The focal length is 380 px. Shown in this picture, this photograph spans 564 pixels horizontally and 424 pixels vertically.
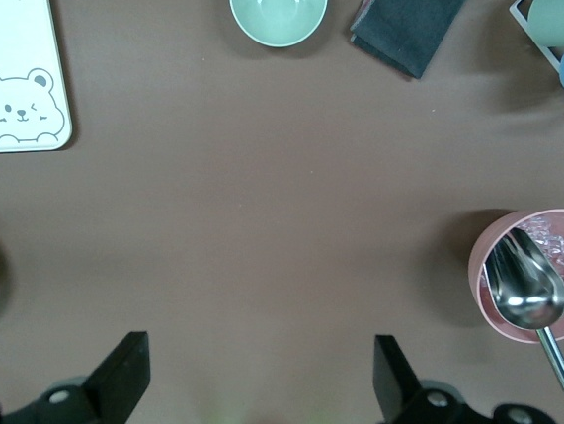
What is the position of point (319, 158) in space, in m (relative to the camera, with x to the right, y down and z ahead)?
(0.055, -0.078, 0.558)

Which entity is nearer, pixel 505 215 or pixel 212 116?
pixel 212 116

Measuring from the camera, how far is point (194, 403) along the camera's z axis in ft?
2.18

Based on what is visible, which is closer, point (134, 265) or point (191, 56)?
point (191, 56)

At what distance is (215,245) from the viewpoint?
0.59 meters

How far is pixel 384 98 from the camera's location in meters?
0.54

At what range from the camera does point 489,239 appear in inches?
20.27

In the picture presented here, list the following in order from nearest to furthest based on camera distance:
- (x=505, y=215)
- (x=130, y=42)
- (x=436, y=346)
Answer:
(x=130, y=42)
(x=505, y=215)
(x=436, y=346)

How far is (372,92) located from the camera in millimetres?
534

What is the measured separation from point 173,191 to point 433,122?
0.39m

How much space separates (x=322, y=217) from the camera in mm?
580

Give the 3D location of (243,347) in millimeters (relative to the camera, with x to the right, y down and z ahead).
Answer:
(-64, 224, 637)

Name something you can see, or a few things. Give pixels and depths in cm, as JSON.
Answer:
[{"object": "bear tray", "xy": [17, 58], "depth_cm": 52.0}]

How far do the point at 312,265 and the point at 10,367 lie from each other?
53.3cm

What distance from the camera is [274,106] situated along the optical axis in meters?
0.54

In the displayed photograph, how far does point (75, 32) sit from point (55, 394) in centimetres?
54.8

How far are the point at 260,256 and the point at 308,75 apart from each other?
0.909ft

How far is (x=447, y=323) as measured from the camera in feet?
2.05
